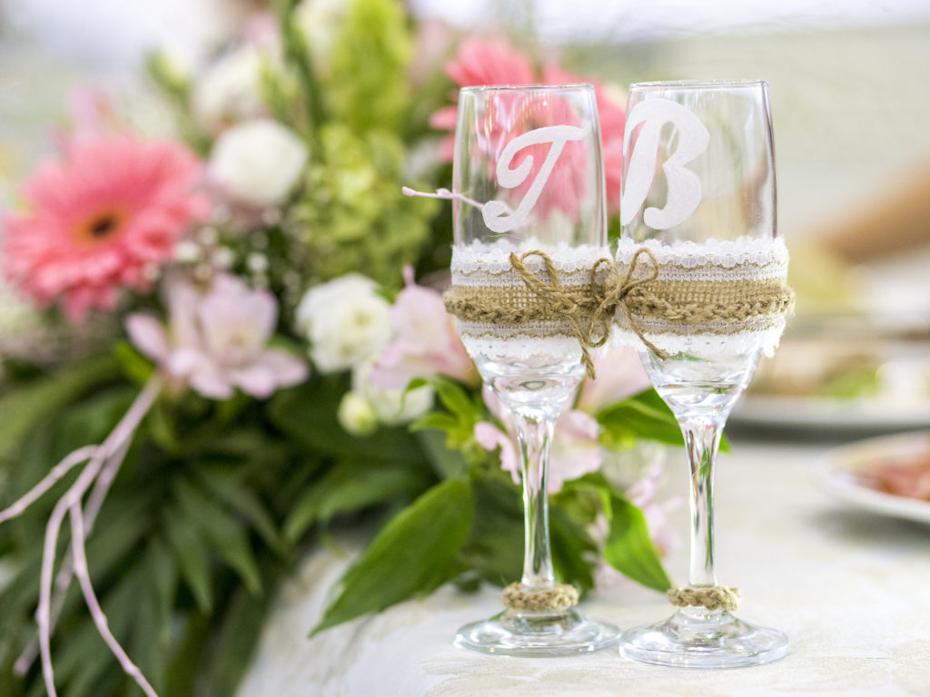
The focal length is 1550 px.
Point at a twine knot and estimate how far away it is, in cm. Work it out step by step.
Location: (591, 303)
Endpoints: (511, 266), (666, 355)
Span in the image = √((666 - 511)² + (355 - 266)²) = 179 px
True span ≈ 5.7 cm
Depth = focal length × true span / span in the image = 1550 × 5.7 / 179 = 49.4 cm
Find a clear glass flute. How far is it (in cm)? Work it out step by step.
Location: (697, 346)
Endpoints: (701, 85), (706, 666)
Span in the image = √((706 - 701)² + (666 - 85)²) = 581 px
True span ≈ 18.1 cm
Depth = focal length × true span / span in the image = 1550 × 18.1 / 581 = 48.3 cm
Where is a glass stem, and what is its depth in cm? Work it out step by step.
Location: (535, 493)
Endpoints: (533, 409), (539, 585)
Span in the image = √((539 - 533)² + (585 - 409)²) = 176 px
True span ≈ 6.0 cm
Depth = focal length × true span / span in the image = 1550 × 6.0 / 176 = 52.8 cm
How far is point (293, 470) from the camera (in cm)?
76.3
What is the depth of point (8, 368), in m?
0.815
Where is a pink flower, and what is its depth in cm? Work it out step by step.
Location: (523, 72)
Endpoints: (454, 59), (619, 178)
Span in the image = √((619 - 454)² + (178 - 59)²) = 203 px
True span ≈ 8.5 cm
Depth = focal length × true span / span in the image = 1550 × 8.5 / 203 = 64.9 cm
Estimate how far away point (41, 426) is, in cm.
75.4
